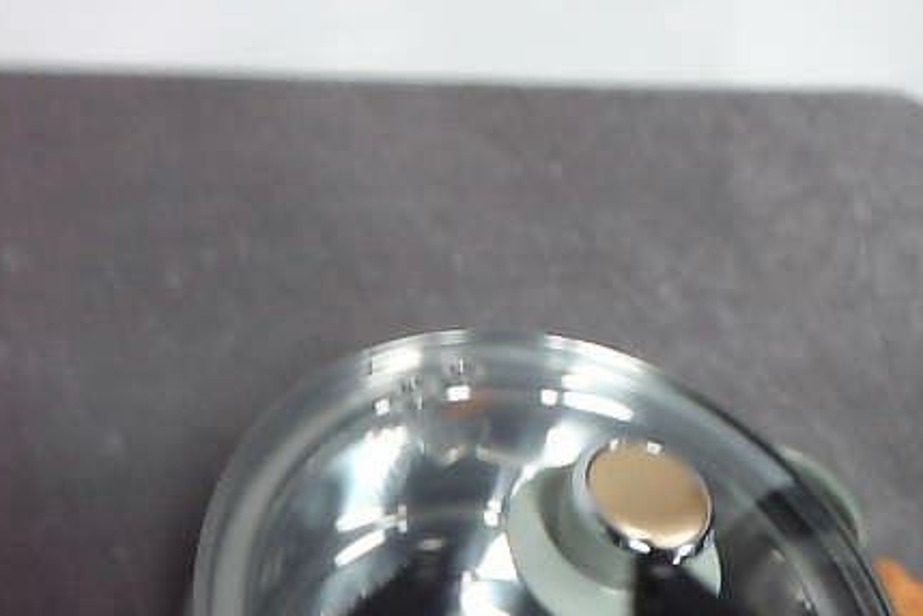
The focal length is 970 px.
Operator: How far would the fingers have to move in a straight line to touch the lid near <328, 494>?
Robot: 22.3 centimetres
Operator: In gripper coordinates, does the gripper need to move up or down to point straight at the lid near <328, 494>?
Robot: down
